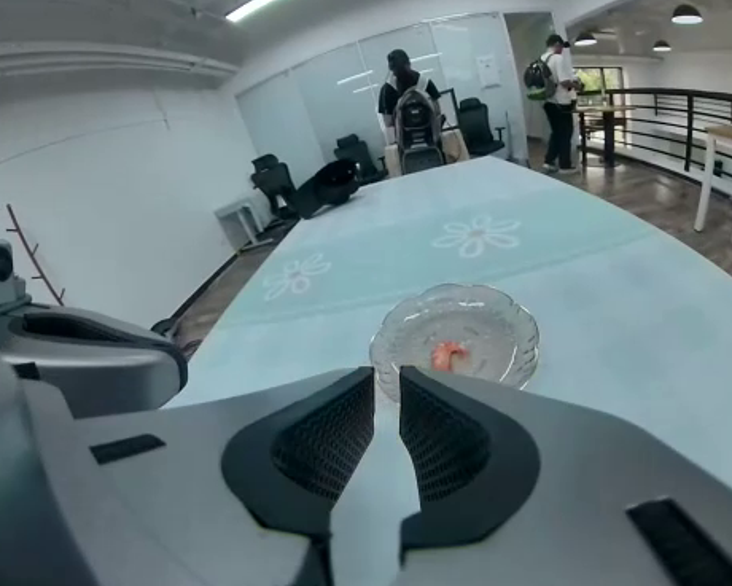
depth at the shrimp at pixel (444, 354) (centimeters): 23
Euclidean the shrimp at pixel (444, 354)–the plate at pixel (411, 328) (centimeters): 5
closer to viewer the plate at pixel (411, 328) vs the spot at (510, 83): plate at pixel (411, 328)
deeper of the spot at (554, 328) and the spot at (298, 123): spot at (298, 123)
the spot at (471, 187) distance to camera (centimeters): 58
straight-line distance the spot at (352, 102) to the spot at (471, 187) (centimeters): 322
